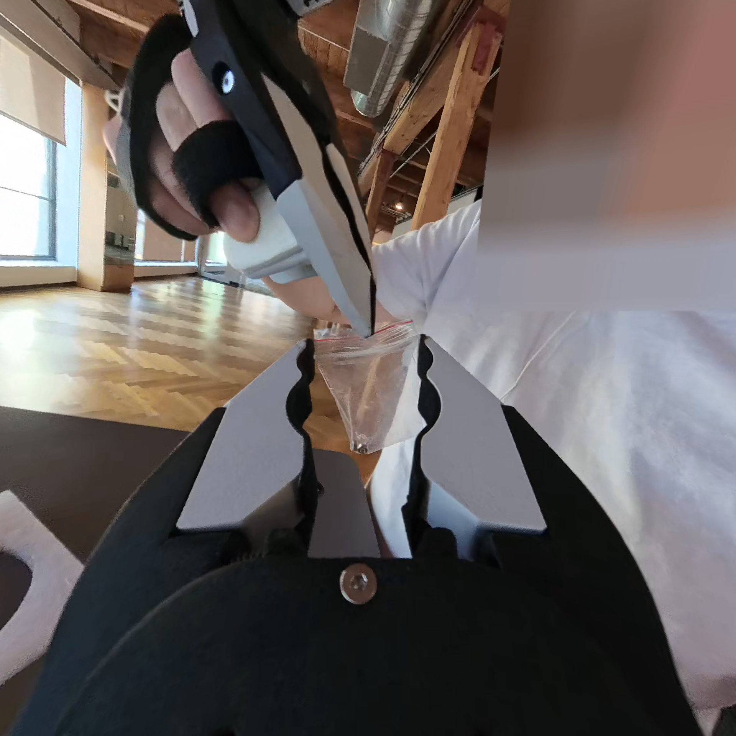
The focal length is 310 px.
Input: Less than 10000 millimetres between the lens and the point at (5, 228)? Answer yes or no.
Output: yes
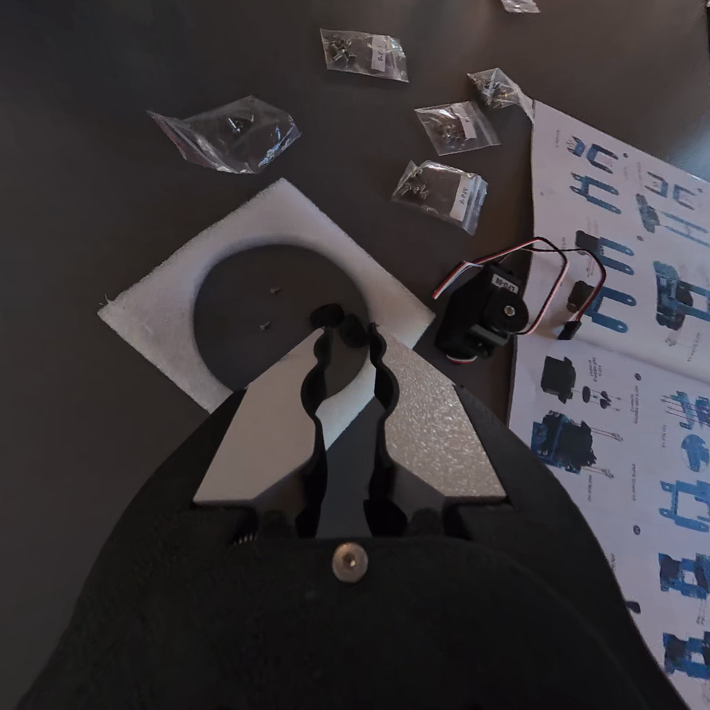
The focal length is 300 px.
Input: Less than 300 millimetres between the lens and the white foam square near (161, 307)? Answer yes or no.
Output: yes
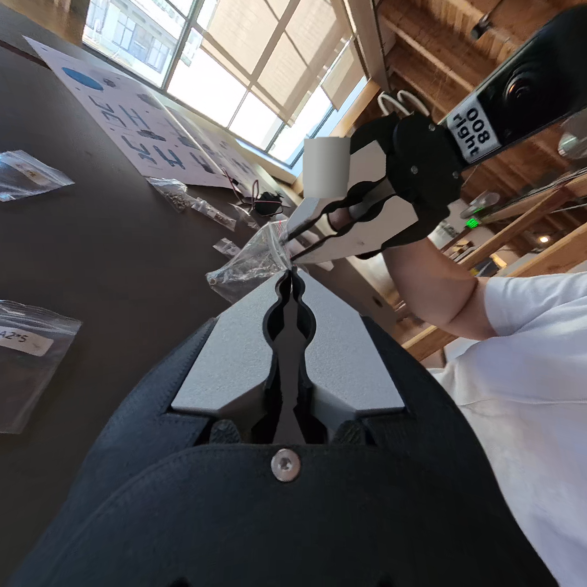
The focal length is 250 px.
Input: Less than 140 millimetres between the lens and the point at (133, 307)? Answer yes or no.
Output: no
